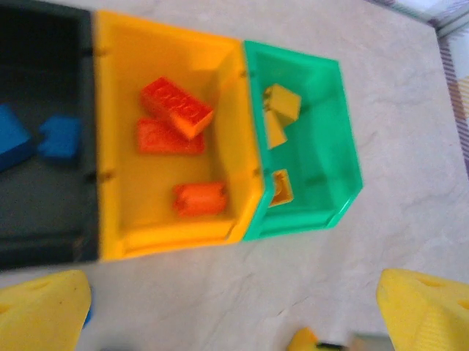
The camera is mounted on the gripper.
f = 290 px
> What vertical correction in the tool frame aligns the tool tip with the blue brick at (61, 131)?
Up by 0.7 centimetres
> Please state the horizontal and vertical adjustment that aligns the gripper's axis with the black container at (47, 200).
Left by 15.0 centimetres, down by 4.9 centimetres
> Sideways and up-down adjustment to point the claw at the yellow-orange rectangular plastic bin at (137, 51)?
Left by 7.7 centimetres, up by 6.2 centimetres
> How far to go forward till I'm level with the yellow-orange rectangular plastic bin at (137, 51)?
19.1 centimetres
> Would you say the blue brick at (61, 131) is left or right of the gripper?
Left
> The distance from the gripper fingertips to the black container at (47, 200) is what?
20.8 centimetres
